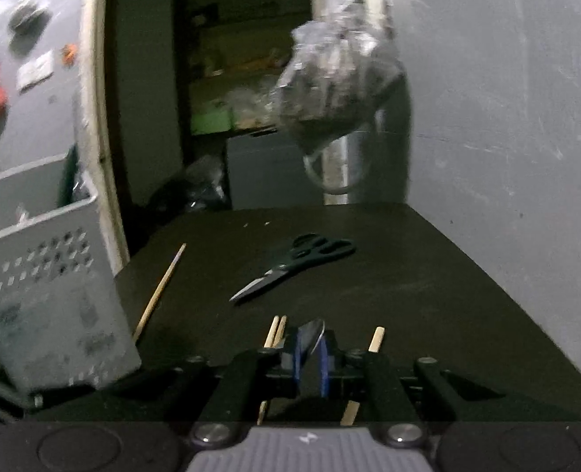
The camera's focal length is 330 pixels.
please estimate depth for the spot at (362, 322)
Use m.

Estimated at 0.283 m.

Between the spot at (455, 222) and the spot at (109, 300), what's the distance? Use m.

Roughly 0.439 m in a straight line.

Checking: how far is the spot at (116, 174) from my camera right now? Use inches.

Maybe 39.2 in.

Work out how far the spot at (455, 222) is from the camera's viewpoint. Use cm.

I'd estimate 43.4 cm.

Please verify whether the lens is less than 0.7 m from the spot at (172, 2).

no

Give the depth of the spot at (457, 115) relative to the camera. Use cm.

Its depth is about 39.6 cm.

